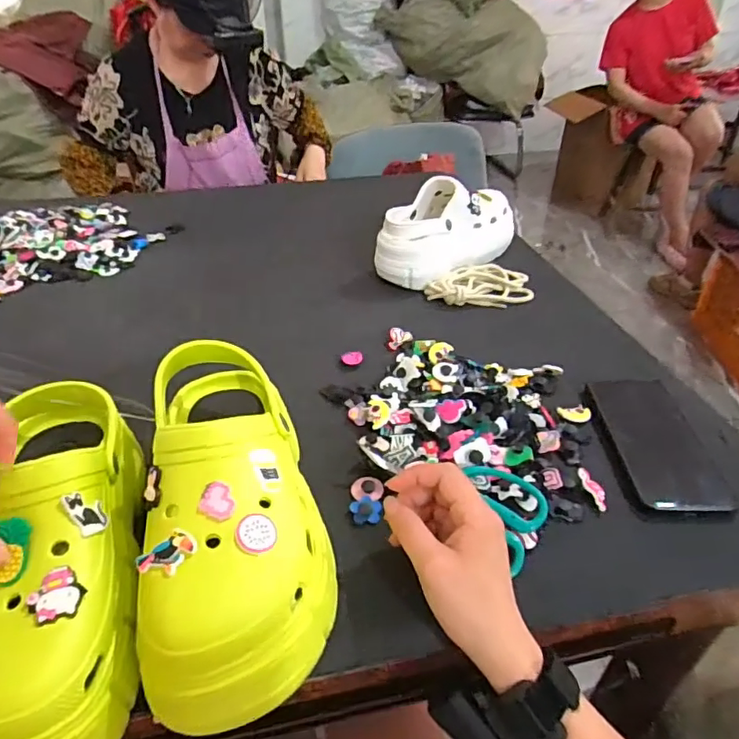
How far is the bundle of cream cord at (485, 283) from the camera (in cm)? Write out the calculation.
Endpoints: (424, 289), (534, 295)
True size ≈ 14.9 cm
Size in the image = √((534 - 424)² + (295 - 289)²) = 110 px
Focal length ≈ 540 px
Distance = focal length × true size / size in the image = 540 × 14.9 / 110 = 73.1 cm
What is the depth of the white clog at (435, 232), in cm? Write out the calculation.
Endpoints: (377, 233), (514, 232)
True size ≈ 19.5 cm
Size in the image = √((514 - 377)² + (233 - 232)²) = 137 px
Distance = focal length × true size / size in the image = 540 × 19.5 / 137 = 76.9 cm
